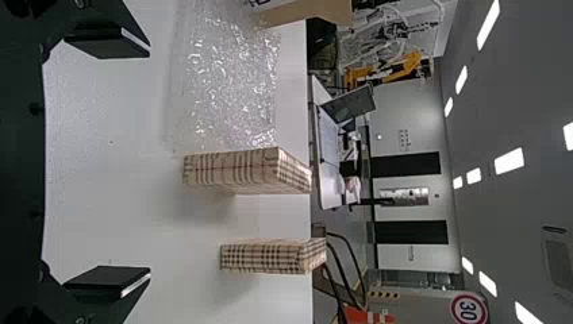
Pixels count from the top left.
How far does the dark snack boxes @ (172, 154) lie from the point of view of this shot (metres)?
No dark snack boxes in view.
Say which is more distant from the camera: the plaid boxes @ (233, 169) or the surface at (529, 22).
surface at (529, 22)
